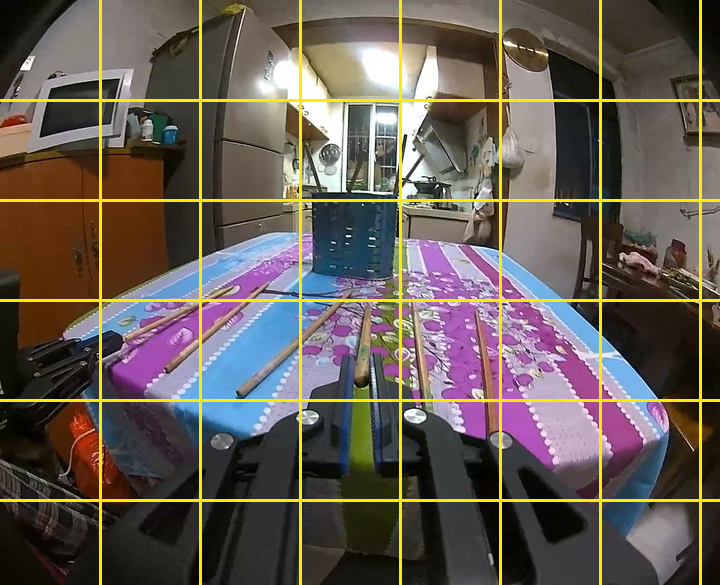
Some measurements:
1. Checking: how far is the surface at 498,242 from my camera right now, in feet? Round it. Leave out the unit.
5
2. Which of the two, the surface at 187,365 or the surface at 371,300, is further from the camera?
surface at 371,300
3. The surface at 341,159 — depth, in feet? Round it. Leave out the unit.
11
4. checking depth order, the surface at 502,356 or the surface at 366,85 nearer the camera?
surface at 502,356
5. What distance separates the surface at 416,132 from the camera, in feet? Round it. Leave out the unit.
9
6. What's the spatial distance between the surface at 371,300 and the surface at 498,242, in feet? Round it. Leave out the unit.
5
